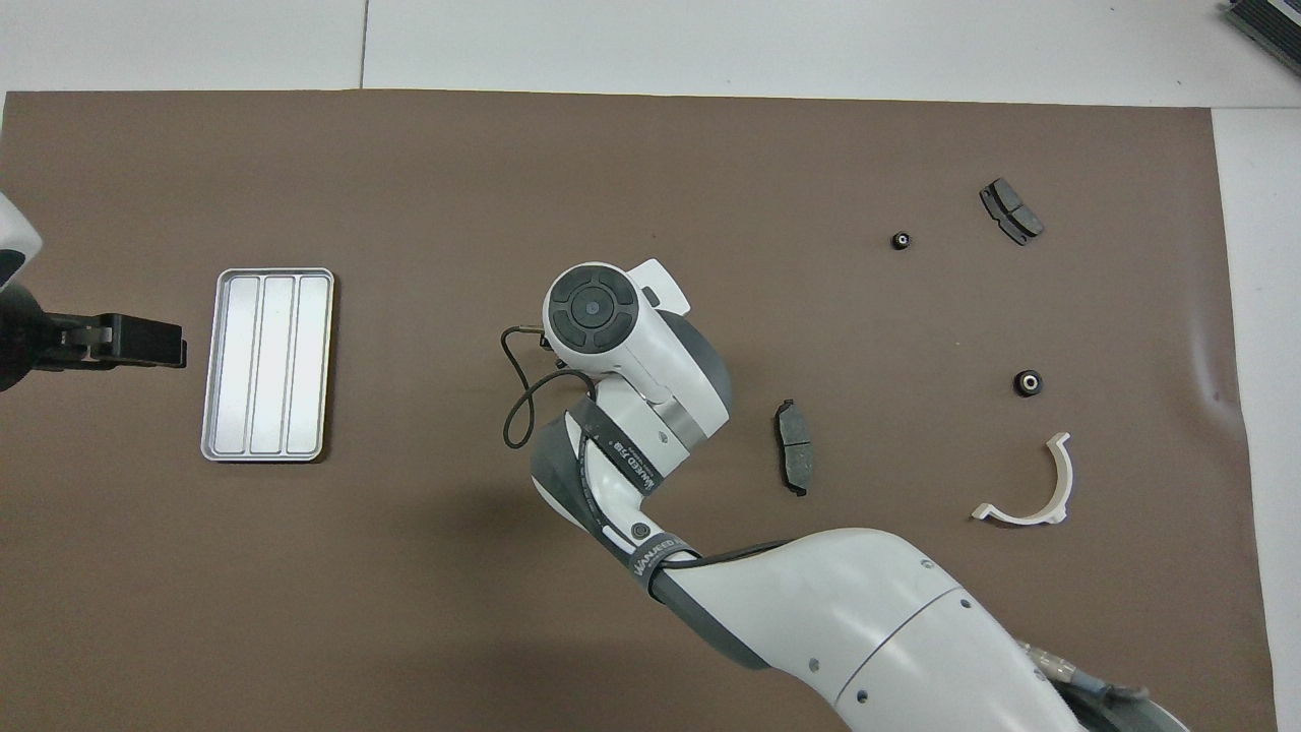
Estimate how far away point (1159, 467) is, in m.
0.86
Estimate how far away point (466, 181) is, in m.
0.91
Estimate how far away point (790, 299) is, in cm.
89.3
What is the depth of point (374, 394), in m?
0.87
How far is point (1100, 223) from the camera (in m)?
0.91
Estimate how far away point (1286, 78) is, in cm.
93.9
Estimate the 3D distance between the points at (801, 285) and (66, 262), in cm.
94.4
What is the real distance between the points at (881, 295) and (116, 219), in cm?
99.2
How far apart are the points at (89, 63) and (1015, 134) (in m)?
1.25
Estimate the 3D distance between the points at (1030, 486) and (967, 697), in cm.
57.2
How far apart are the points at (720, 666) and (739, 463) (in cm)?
24.1
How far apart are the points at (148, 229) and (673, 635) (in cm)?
84.2
